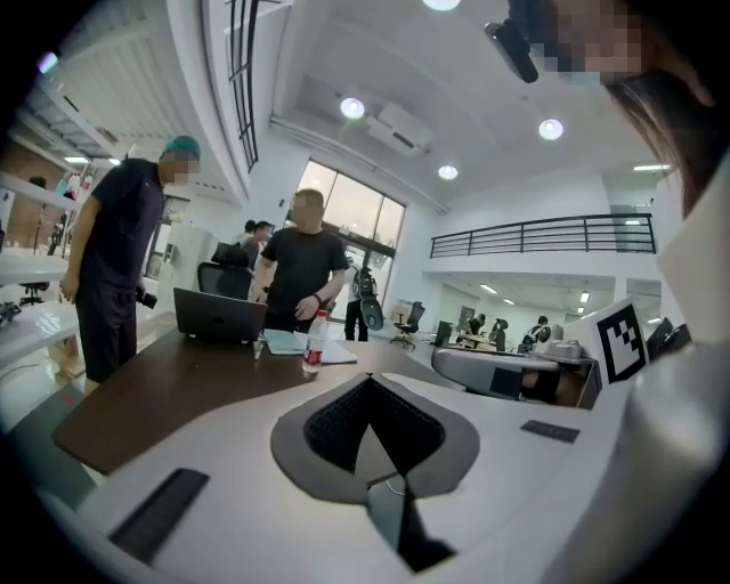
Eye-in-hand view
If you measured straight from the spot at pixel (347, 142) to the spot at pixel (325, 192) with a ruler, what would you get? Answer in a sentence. Going straight from the spot at pixel (347, 142) to the spot at pixel (325, 192) covers 1.61 meters.
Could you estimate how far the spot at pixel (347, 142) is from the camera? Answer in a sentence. As far as I can tell, the spot at pixel (347, 142) is 4.03 meters from the camera.
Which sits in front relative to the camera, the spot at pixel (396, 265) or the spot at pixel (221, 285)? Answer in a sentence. Comparing how far the spot at pixel (396, 265) and the spot at pixel (221, 285) are from the camera, the nearer is the spot at pixel (221, 285).
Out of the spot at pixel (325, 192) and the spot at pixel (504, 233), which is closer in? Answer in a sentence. For the spot at pixel (325, 192) versus the spot at pixel (504, 233), closer to the camera is the spot at pixel (504, 233).
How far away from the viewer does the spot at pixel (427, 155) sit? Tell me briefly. The depth of the spot at pixel (427, 155) is 4.38 meters.
